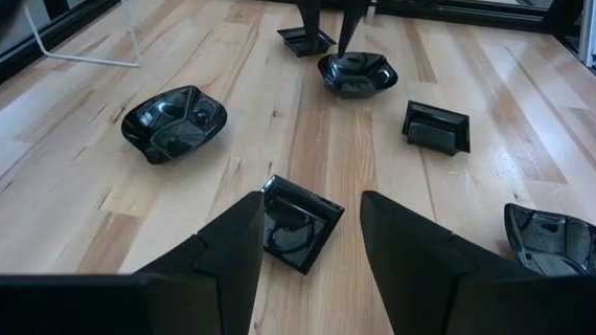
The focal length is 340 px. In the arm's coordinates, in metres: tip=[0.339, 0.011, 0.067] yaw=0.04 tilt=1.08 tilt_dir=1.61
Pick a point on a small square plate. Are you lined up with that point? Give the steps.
Small square plate: pixel (297, 223)
Going straight down, the gripper lands at: (301, 322)
Offset right in the picture ≈ 0.000 m
Offset up in the picture ≈ 0.066 m
Picture right, in the arm's axes = (cos(yaw), sin(yaw)) = (cos(0.04), sin(0.04)) = (0.999, 0.040)
Picture up, in the arm's axes = (-sin(yaw), cos(yaw)) = (-0.040, 0.999)
Move = offset right · picture right + offset up · picture up = 0.000 · (0.999, 0.040) + 0.066 · (-0.040, 0.999) = (-0.003, 0.066) m
New position = tip + move = (0.339, 0.011) + (-0.003, 0.066) = (0.336, 0.077) m
Distance to move = √((-0.003)² + 0.066²) = 0.066 m
Lined up (within 0.02 m)? 0.066 ≥ 0.02, so no
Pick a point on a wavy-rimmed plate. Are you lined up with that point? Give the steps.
Wavy-rimmed plate: pixel (174, 124)
Going straight down, the gripper lands at: (301, 322)
Offset right in the picture ≈ -0.107 m
Offset up in the picture ≈ 0.157 m
Picture right, in the arm's axes = (cos(yaw), sin(yaw)) = (cos(0.04), sin(0.04)) = (0.999, 0.040)
Picture up, in the arm's axes = (-sin(yaw), cos(yaw)) = (-0.040, 0.999)
Move = offset right · picture right + offset up · picture up = -0.107 · (0.999, 0.040) + 0.157 · (-0.040, 0.999) = (-0.113, 0.153) m
New position = tip + move = (0.339, 0.011) + (-0.113, 0.153) = (0.226, 0.164) m
Distance to move = √((-0.113)² + 0.153²) = 0.190 m
Lined up (within 0.02 m)? 0.190 ≥ 0.02, so no
